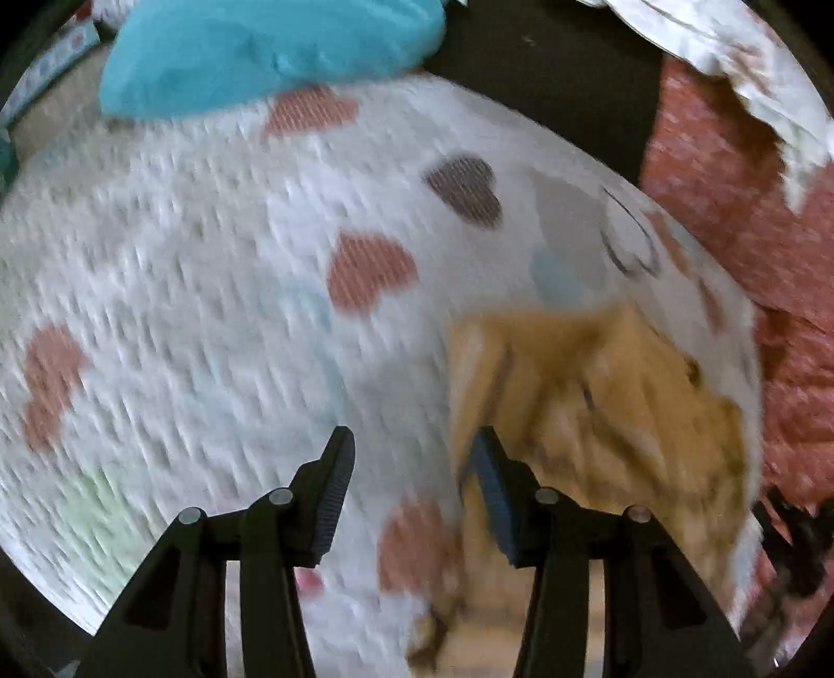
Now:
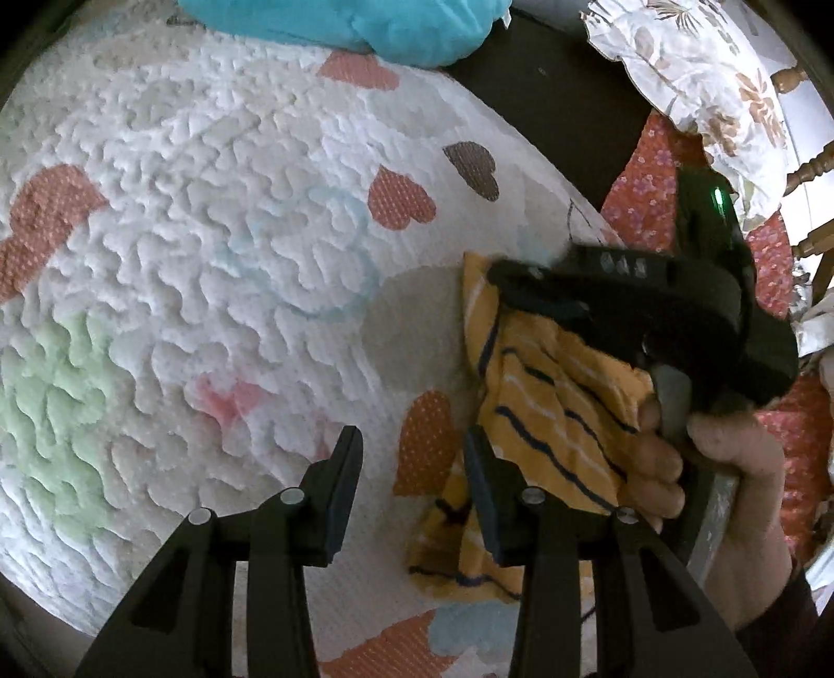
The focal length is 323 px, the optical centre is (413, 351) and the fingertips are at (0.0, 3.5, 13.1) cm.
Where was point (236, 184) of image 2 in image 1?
[190, 314]
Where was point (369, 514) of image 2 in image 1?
[360, 625]
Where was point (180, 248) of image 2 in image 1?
[155, 399]
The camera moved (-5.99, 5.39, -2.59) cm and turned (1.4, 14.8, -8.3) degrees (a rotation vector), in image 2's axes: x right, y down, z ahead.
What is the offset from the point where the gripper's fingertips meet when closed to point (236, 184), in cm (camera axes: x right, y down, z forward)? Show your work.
Match in image 1: (190, 314)
Lens distortion: too large to triangulate
Estimated depth: about 14.0 cm
Right of the camera: about -9.7 cm
Down from the camera: about -9.2 cm
Offset = (right, down, depth) - fingertips = (-9.7, -9.2, 14.0) - (0.0, 3.5, 13.1) = (-9.7, -12.7, 0.9) cm
Between the fingers? no
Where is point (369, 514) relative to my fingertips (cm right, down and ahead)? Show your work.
Match in image 1: (360, 625)
Lens distortion: too large to triangulate
Estimated depth: about 13.0 cm
Right of the camera: about -2.0 cm
Down from the camera: about 7.3 cm
Offset = (right, down, depth) - fingertips = (-2.0, 7.3, 13.0) - (0.0, 3.5, 13.1) = (-2.0, 3.8, -0.1) cm
Between the fingers? no
